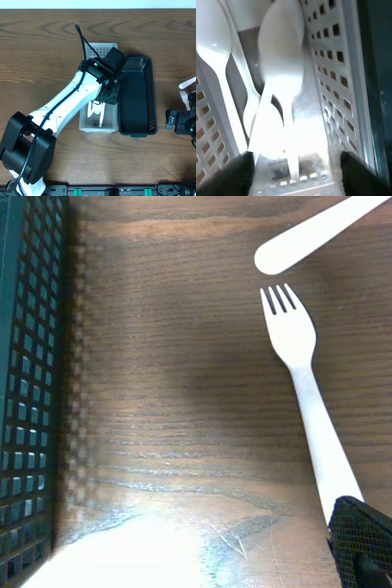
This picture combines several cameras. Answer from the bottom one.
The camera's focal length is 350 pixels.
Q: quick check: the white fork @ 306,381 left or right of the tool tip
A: Right
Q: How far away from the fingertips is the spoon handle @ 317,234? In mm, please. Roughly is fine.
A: 214 millimetres
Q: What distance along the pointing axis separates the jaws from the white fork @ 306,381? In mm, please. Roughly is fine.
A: 122 millimetres
